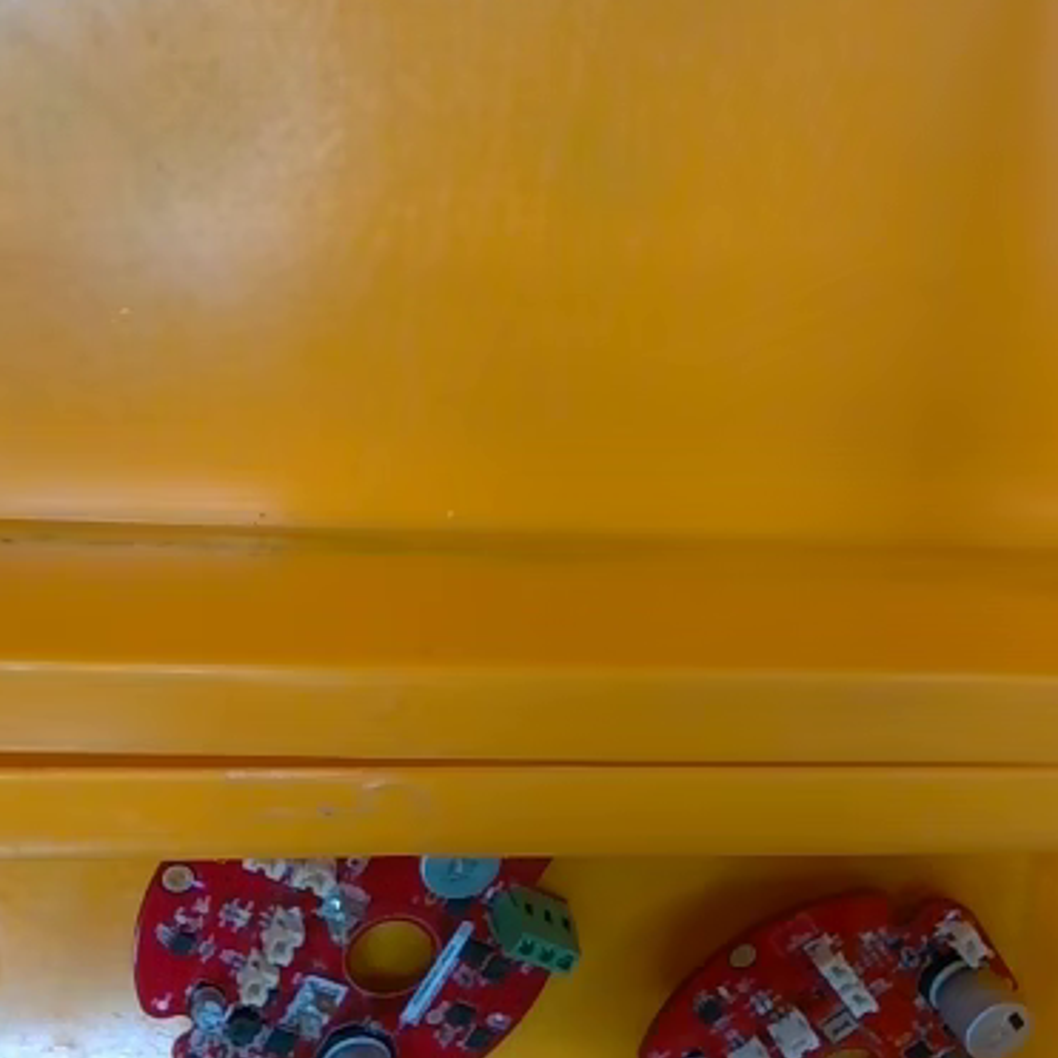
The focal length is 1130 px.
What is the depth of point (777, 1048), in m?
0.247
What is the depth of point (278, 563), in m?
0.209
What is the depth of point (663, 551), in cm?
22.7
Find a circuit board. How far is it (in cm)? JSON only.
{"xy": [260, 979], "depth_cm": 23.3}
